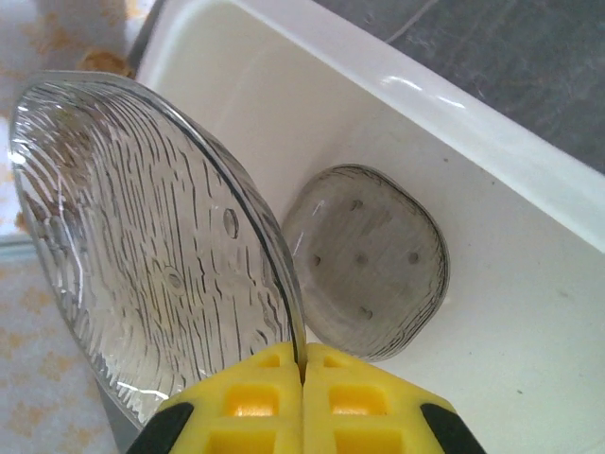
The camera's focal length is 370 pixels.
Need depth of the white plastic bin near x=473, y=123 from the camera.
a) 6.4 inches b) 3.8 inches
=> b
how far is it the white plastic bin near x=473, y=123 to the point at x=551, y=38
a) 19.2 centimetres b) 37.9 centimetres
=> a
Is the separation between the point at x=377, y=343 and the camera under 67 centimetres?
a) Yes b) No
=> a
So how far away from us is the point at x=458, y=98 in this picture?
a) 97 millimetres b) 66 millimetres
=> a
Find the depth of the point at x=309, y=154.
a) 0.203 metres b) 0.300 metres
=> b
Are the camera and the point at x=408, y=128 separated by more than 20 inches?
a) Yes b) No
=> b
